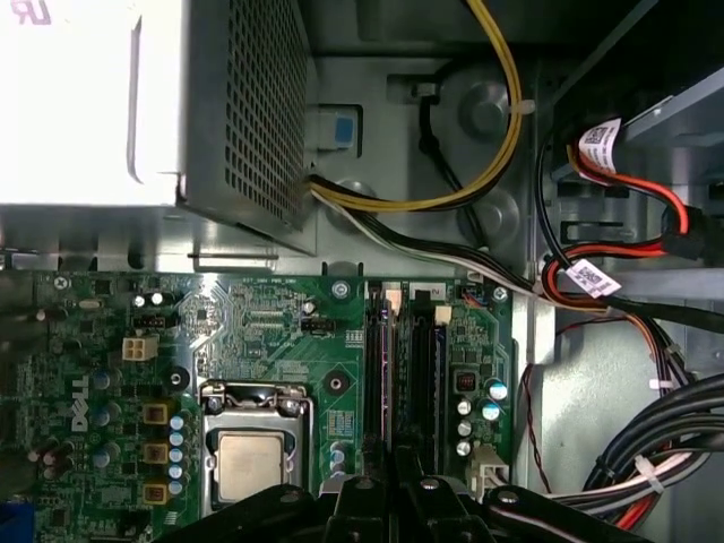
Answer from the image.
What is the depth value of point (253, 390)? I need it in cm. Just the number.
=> 20.5
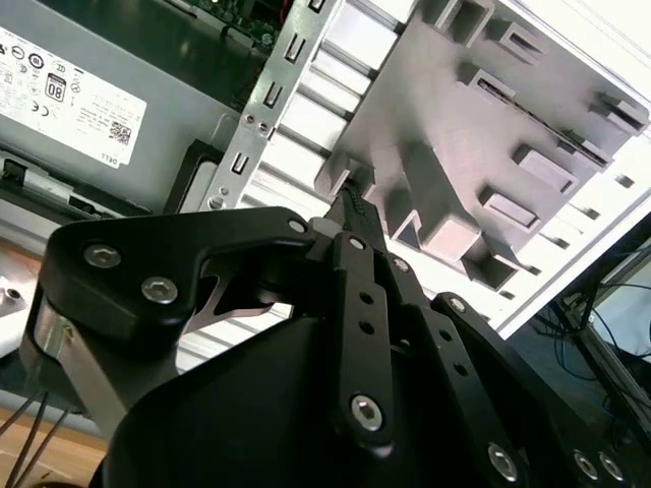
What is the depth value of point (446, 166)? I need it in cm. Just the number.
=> 36.4
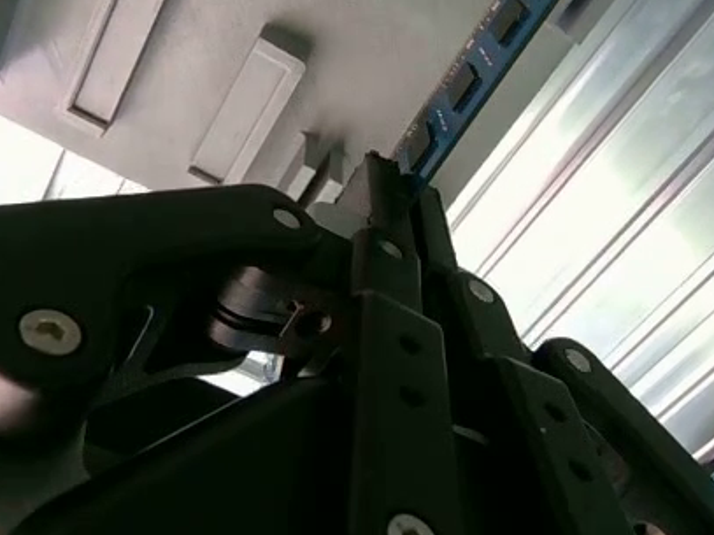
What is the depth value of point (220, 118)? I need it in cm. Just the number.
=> 22.9
